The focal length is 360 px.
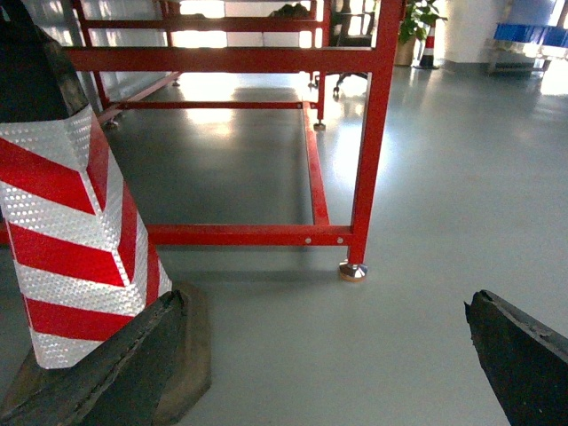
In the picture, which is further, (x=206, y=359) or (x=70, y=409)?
(x=206, y=359)

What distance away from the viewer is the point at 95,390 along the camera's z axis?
6.3cm

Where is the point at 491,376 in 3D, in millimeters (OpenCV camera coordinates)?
(51, 40, 89)

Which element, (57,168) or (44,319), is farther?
(44,319)

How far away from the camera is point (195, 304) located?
0.855 m

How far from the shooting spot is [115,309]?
59.4 cm

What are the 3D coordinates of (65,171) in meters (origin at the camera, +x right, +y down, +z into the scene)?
(-0.312, -0.068, 0.494)

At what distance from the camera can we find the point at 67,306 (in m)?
0.575

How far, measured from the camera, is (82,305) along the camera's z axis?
580 mm

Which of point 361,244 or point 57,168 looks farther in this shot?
point 361,244

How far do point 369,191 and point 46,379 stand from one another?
742 mm

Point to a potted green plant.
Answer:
[418,17]

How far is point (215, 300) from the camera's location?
89.9 centimetres

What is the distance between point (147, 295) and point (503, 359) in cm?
64.7

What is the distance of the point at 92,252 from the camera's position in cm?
54.8

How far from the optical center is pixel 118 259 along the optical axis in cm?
56.4

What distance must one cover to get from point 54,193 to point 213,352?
445 millimetres

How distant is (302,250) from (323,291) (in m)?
0.182
